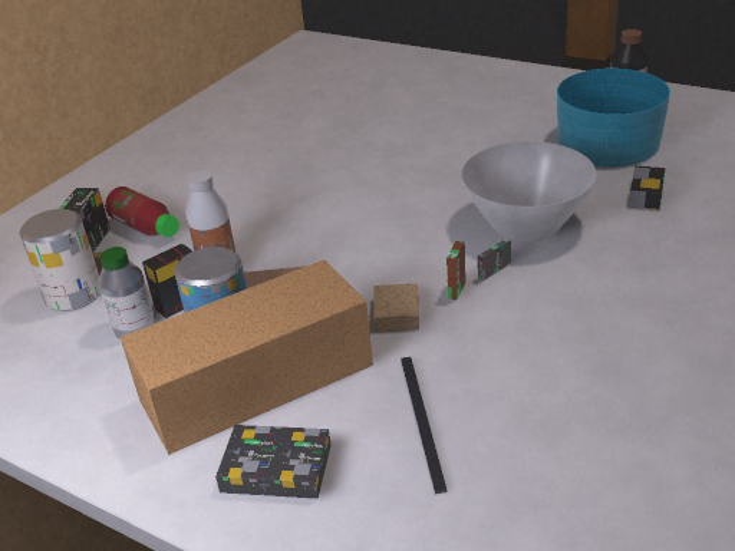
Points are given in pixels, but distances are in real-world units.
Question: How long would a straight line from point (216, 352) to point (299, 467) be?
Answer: approximately 143 millimeters

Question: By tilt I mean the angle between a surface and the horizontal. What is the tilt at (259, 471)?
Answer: approximately 2 deg

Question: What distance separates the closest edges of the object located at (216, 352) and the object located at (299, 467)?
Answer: approximately 22 millimeters

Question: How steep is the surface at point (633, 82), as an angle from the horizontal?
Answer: approximately 87 deg

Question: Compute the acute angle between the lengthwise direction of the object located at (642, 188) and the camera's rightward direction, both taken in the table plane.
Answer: approximately 72 deg

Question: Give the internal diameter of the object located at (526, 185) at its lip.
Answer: approximately 168 millimeters

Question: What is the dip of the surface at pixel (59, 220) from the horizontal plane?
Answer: approximately 0 deg

